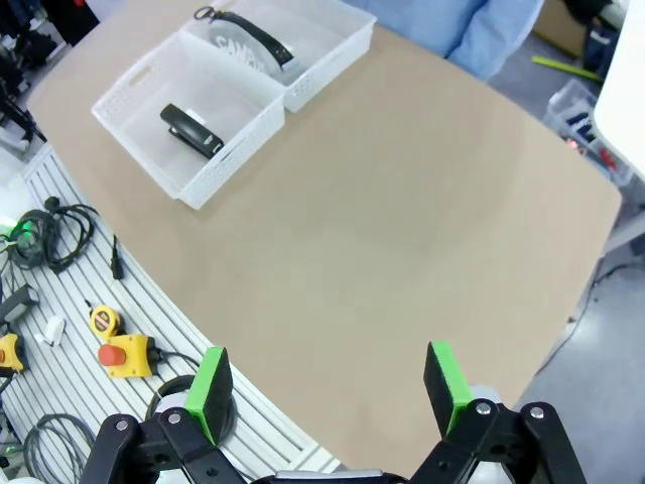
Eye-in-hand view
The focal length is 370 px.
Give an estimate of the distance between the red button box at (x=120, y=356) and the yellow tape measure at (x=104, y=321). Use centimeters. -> 10.3 centimeters
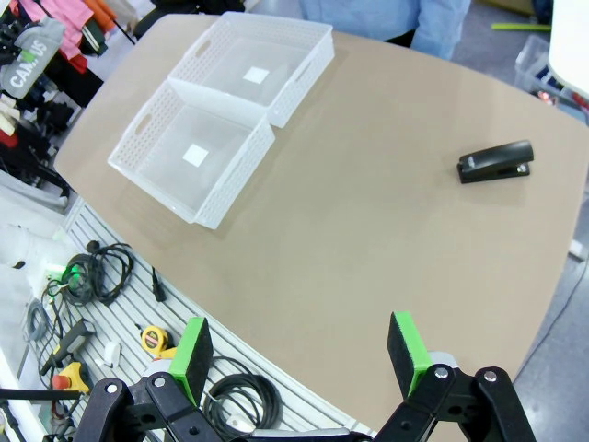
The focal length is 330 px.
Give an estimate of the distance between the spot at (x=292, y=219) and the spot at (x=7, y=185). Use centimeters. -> 216.8 centimeters
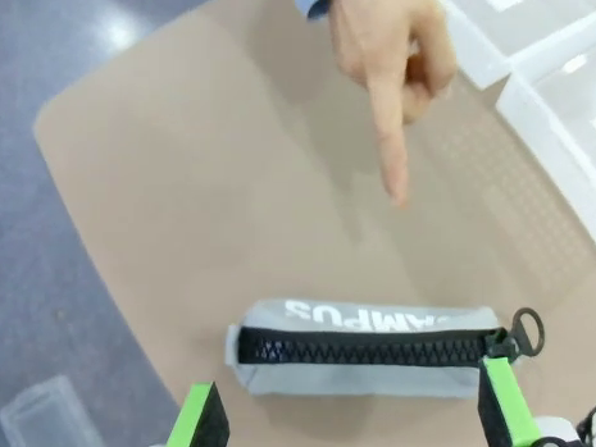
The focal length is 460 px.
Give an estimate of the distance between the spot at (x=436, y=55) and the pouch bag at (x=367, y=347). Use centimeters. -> 20.4 centimeters
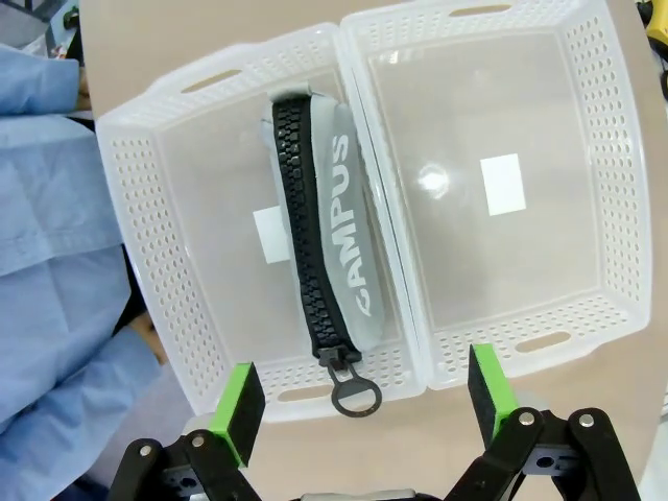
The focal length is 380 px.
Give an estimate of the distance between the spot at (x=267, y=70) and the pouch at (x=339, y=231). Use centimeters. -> 14.4 centimeters
